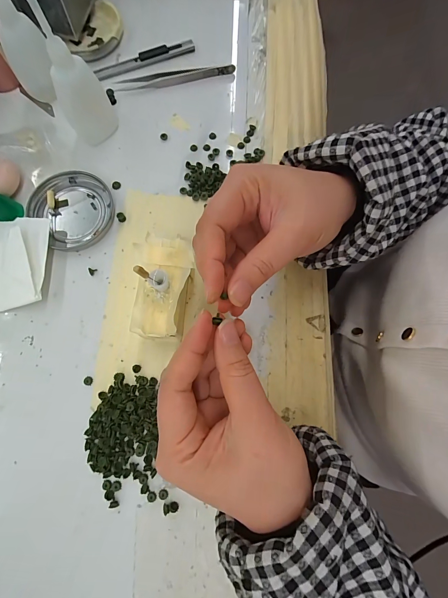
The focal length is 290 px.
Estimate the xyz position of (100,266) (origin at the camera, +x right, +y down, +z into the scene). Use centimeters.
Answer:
(-11.5, -2.9, 26.2)

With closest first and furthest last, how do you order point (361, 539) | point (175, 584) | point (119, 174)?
point (361, 539), point (175, 584), point (119, 174)

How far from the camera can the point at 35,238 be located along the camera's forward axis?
9.93 inches

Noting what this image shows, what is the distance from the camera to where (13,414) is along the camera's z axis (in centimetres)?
23.0

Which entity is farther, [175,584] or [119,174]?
[119,174]

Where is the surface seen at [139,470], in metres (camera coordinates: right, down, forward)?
(-0.066, 0.134, 0.218)

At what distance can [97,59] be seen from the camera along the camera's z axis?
31.7cm

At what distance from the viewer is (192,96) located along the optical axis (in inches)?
12.23

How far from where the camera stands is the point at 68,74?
0.239 meters

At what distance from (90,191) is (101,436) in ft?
0.733

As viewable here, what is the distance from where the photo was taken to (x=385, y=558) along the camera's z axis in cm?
13.8

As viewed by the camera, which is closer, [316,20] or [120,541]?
[120,541]

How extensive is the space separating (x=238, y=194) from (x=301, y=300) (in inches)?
4.88

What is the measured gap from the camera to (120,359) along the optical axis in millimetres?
242

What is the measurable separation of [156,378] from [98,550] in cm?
13.1

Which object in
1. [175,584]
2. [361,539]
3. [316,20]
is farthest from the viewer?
[316,20]

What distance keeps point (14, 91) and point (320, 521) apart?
0.464 metres

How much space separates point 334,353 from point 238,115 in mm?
284

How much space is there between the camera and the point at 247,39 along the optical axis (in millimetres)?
336

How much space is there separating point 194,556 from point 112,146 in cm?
37.0

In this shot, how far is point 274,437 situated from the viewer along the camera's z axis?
144mm

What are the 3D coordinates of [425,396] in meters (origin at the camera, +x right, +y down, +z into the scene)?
(0.133, 0.065, 0.190)

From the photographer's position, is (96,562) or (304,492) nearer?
(304,492)
